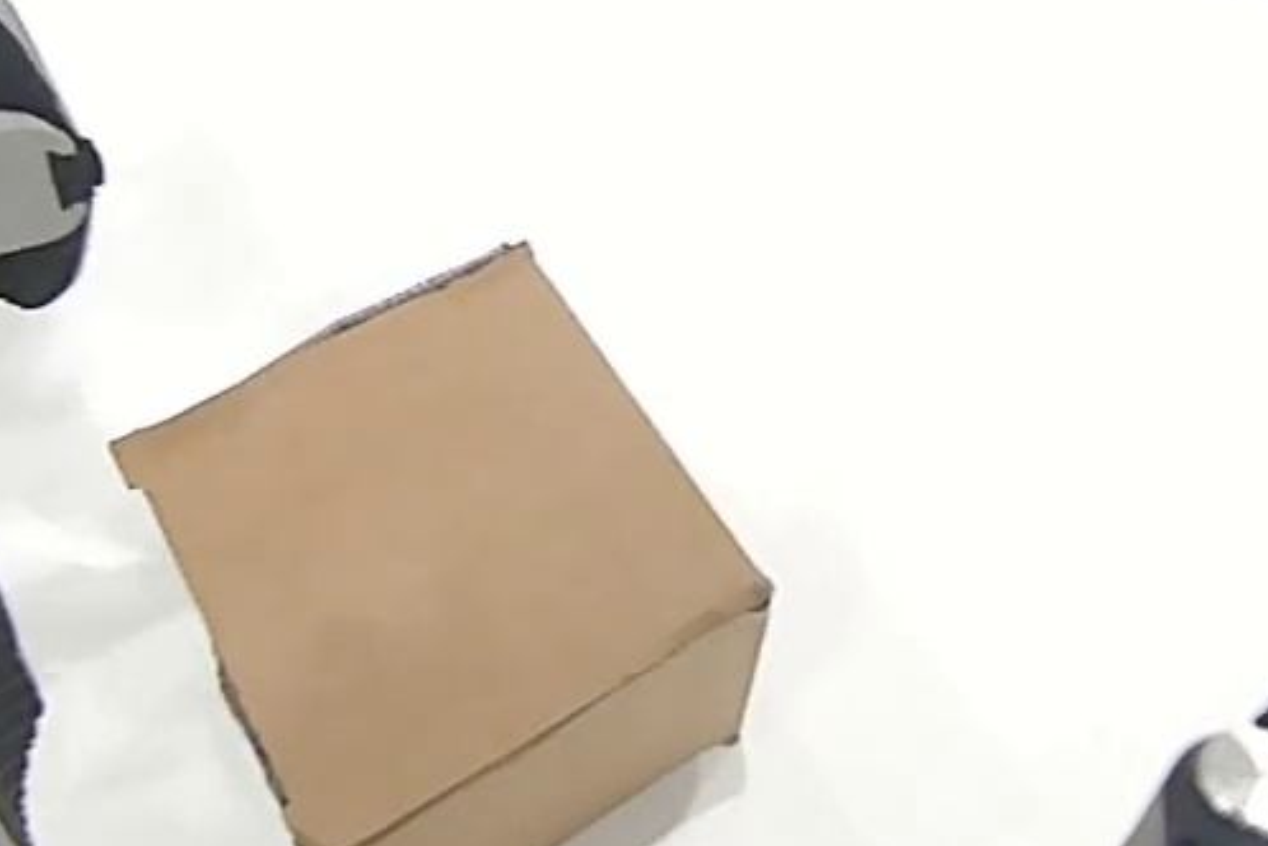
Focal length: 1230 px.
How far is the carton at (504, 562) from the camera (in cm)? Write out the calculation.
Real span ≈ 7.9 cm
Edges: (231, 708), (683, 468)
Apparent span = √((683 - 231)² + (708 - 468)²) = 512 px
Distance from the camera = focal length · real span / apparent span = 1230 · 7.9 / 512 = 19.0 cm
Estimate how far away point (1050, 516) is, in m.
0.280
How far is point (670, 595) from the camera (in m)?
0.191
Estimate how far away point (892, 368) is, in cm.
30.2
